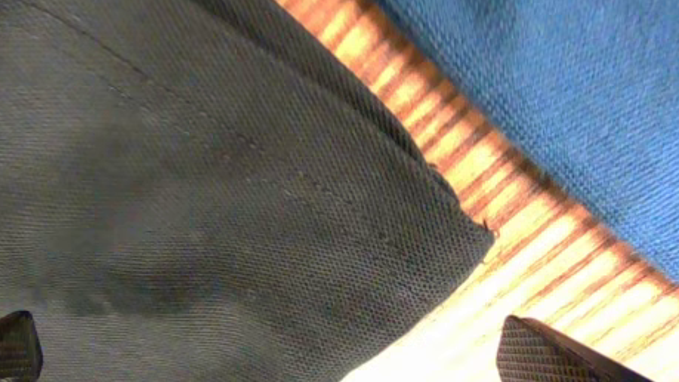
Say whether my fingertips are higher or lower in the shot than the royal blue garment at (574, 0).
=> lower
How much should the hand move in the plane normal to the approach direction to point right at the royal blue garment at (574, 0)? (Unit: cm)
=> 4.9 cm to the right, 6.3 cm up
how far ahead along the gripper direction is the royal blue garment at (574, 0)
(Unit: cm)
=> around 1.1 cm
